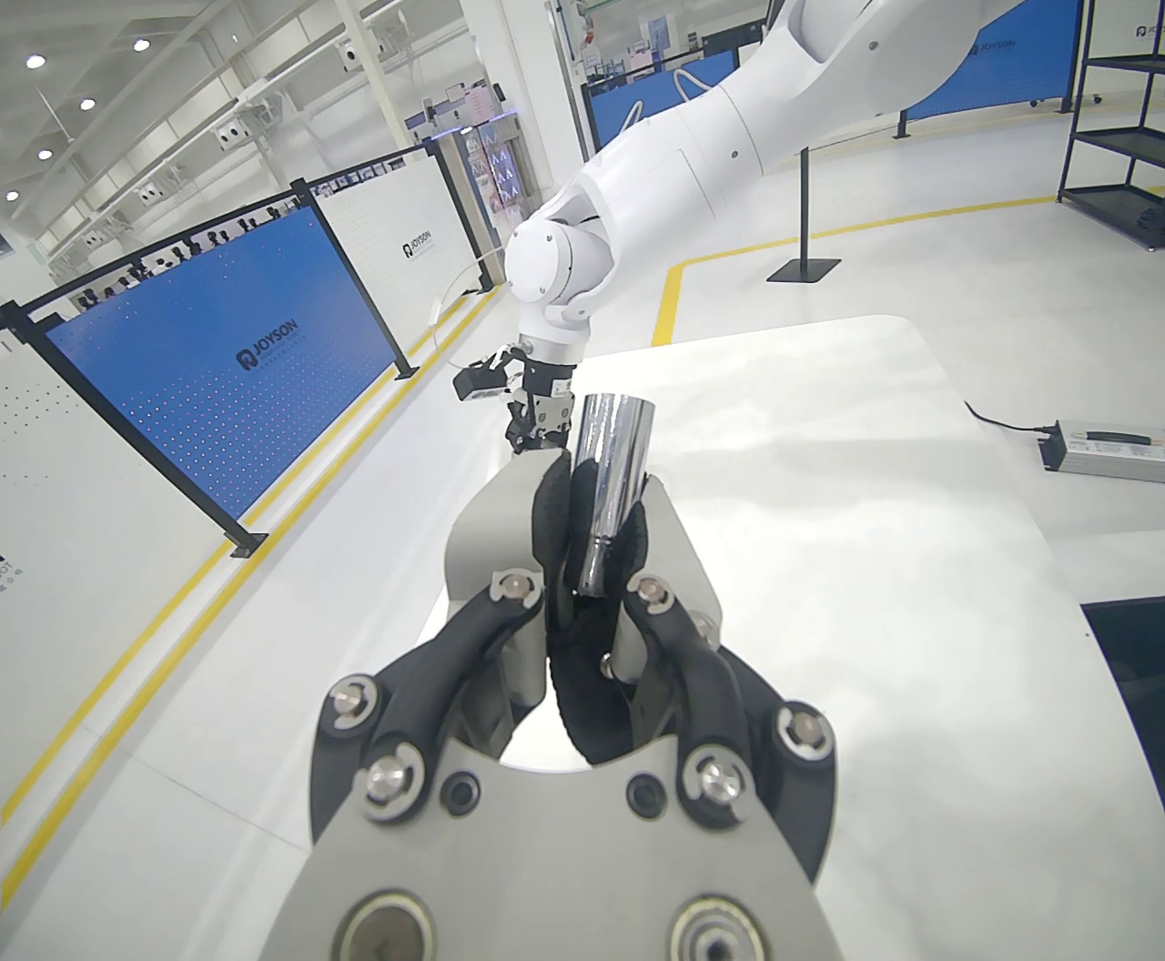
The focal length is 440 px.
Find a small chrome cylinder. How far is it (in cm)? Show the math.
Pixel: (608, 475)
Endpoints: (571, 491), (637, 500)
Size in the image = sqrt((637 - 571)^2 + (500 - 491)^2) = 67 px
Physical size ≈ 1.8 cm
Depth = focal length * physical size / size in the image = 440 * 1.8 / 67 = 11.8 cm
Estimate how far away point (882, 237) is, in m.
2.296
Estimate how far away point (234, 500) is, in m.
1.926
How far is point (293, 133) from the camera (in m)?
4.474
